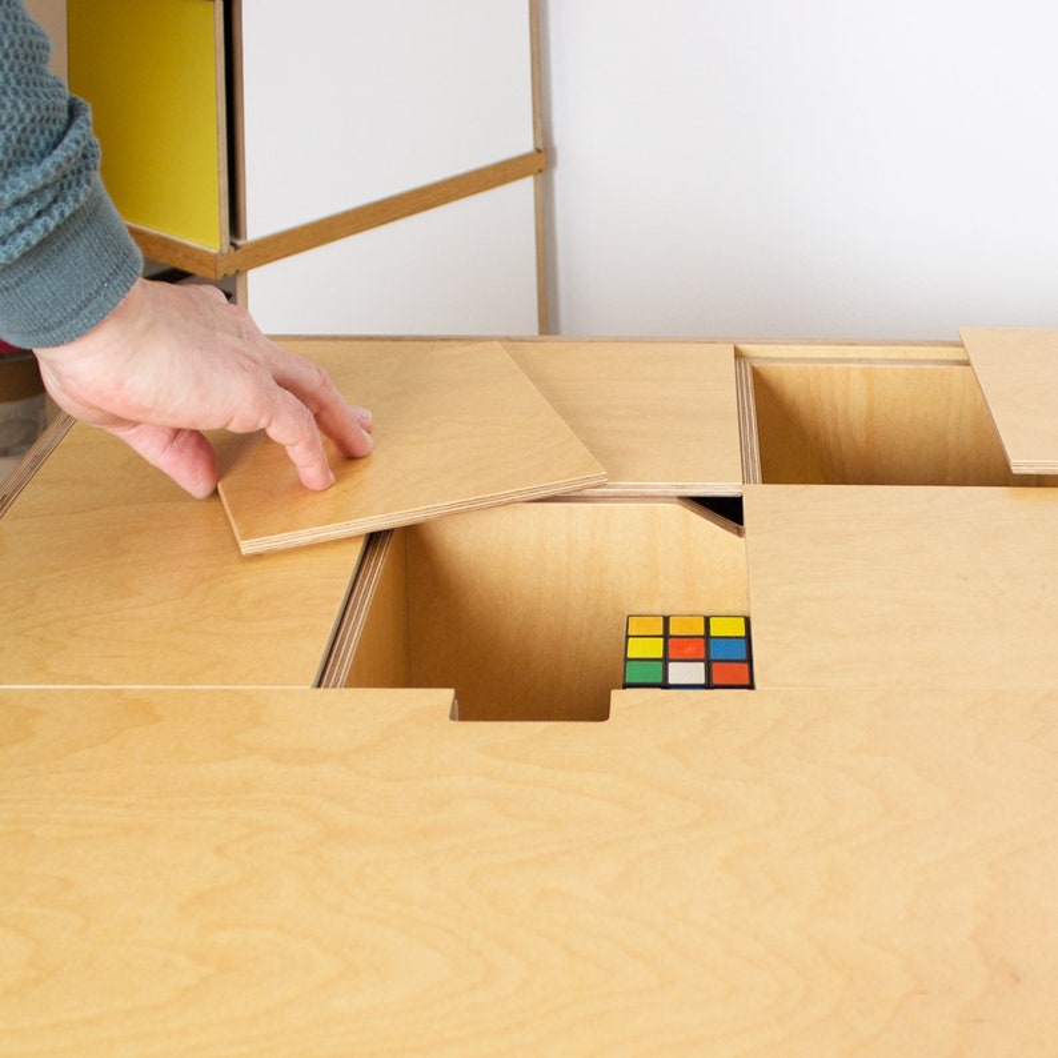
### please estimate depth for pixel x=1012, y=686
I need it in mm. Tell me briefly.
The depth of pixel x=1012, y=686 is 744mm.

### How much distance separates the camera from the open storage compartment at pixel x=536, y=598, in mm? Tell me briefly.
The z-distance from the camera to the open storage compartment at pixel x=536, y=598 is 899mm.

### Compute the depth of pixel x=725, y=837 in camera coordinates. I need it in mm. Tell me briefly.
Measured from the camera, pixel x=725, y=837 is 685mm away.

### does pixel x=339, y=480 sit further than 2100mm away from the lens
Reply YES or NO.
NO

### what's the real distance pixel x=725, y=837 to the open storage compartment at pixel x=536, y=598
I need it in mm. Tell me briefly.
A string stretched from pixel x=725, y=837 to the open storage compartment at pixel x=536, y=598 would measure 234mm.

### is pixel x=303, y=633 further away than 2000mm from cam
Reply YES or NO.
NO

